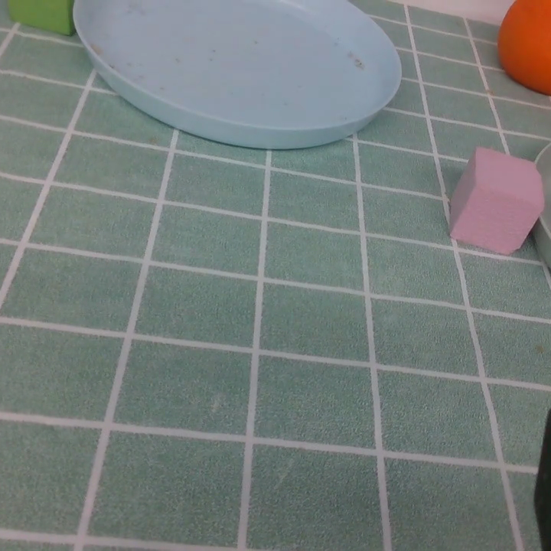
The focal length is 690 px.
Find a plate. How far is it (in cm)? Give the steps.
Pixel: (265, 73)
Edge pixels: (99, 74), (400, 74)
Span in pixels = 400 - 99 = 301 px
Actual span ≈ 18.7 cm
Distance from the camera = focal length · actual span / span in pixels = 690 · 18.7 / 301 = 42.9 cm
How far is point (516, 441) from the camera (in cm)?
28.4
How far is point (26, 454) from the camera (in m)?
0.228
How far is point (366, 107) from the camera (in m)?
0.423
